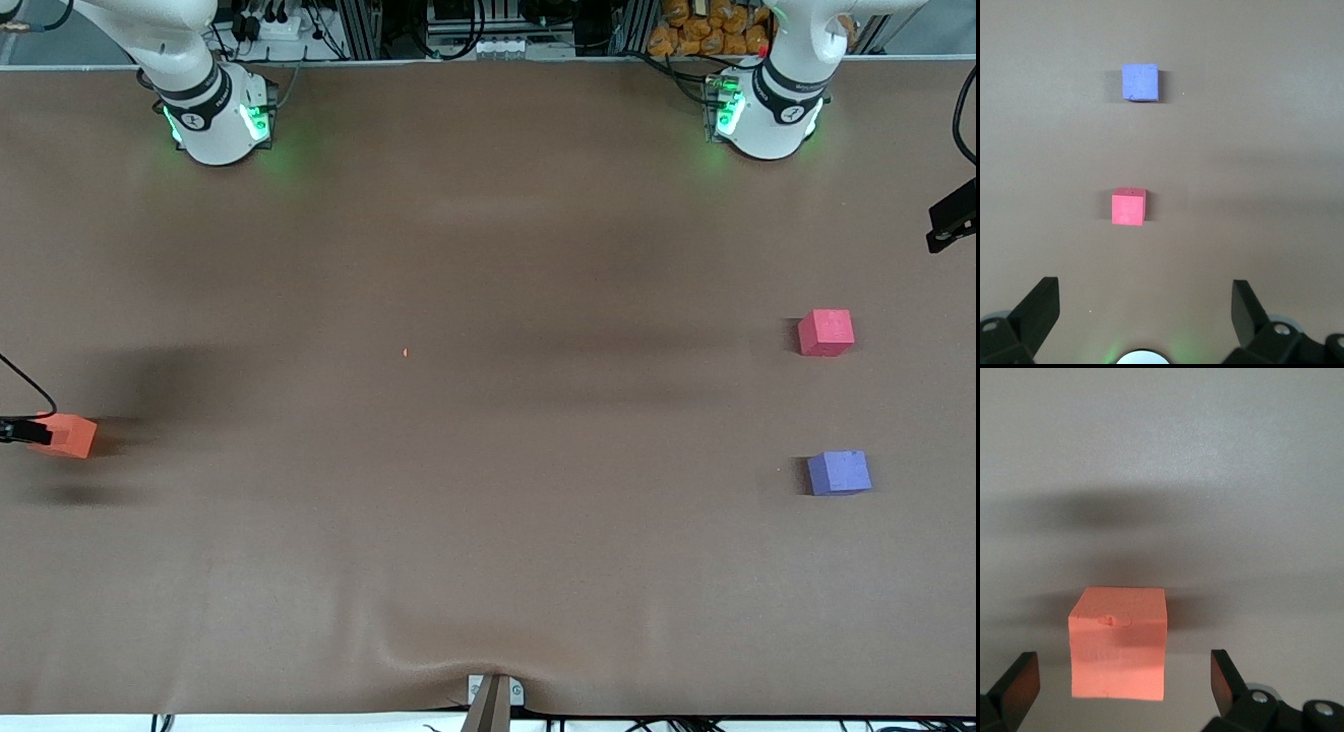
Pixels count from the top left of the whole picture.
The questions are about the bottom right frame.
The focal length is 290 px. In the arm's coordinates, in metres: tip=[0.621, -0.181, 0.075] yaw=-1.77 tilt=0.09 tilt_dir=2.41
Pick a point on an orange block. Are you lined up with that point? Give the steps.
Orange block: pixel (1118, 645)
Where the gripper would land: (1127, 644)
Error right in the image ≈ -0.006 m
Error up in the image ≈ 0.000 m
Image right, in the arm's axes = (cos(yaw), sin(yaw)) = (cos(-1.77), sin(-1.77)) = (-0.198, -0.980)
Image up, in the arm's axes = (-sin(yaw), cos(yaw)) = (0.980, -0.198)
Move = error right × image right + error up × image up = -0.006 × (-0.198, -0.980) + 0.000 × (0.980, -0.198) = (0.001, 0.006) m
Goal = tip + move = (0.621, -0.181) + (0.001, 0.006) = (0.622, -0.175) m
Length of the move = √(0.001² + 0.006²) = 0.006 m
Lined up (within 0.02 m)? 0.006 < 0.02, so yes
